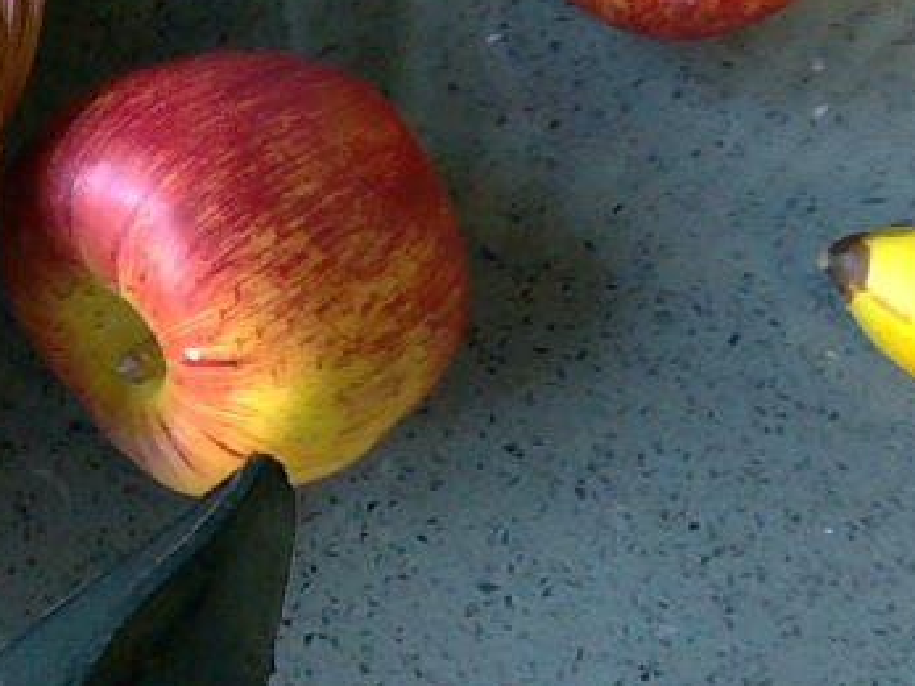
- How wide is the apple at <233, 251> from the gripper's point of view?
- 2.7 inches.
- So how far away from us is the apple at <233, 251> in this picture?
- 5.7 inches.
